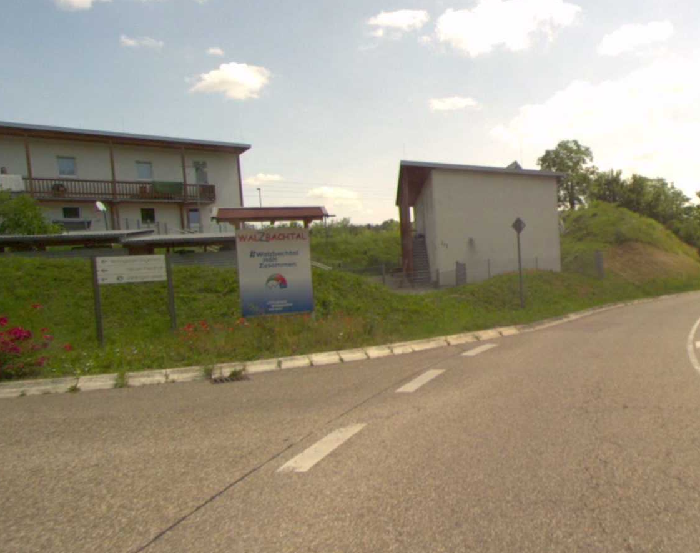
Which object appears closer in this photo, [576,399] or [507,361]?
[576,399]

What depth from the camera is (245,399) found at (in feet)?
27.6

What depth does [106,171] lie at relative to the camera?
39.7m

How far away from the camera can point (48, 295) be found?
13.5 m

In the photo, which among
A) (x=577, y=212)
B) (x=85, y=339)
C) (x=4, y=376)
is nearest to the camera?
(x=4, y=376)

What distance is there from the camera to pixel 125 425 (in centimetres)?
745

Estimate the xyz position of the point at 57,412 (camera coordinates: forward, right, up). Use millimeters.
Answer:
(8486, -3365, -1693)

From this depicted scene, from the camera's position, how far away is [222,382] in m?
9.46

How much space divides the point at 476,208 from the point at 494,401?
2365 centimetres

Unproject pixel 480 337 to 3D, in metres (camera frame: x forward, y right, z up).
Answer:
(12.47, 2.96, -1.37)

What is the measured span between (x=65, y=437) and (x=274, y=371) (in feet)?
10.3

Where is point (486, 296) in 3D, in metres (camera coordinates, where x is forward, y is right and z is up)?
(18.43, 4.59, -0.66)

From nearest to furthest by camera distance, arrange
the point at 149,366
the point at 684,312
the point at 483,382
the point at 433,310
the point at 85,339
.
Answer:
1. the point at 483,382
2. the point at 149,366
3. the point at 85,339
4. the point at 433,310
5. the point at 684,312

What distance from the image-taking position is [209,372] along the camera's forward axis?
373 inches

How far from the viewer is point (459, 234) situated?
29.8 meters

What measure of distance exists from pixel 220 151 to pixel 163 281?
3244cm

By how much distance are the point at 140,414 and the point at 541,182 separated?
25.7 meters

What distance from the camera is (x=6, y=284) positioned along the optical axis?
13704mm

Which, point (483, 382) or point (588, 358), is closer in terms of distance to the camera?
point (483, 382)

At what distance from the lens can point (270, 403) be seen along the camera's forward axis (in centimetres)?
810

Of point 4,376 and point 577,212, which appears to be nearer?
point 4,376

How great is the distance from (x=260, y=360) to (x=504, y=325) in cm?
665

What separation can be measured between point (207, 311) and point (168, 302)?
80 centimetres
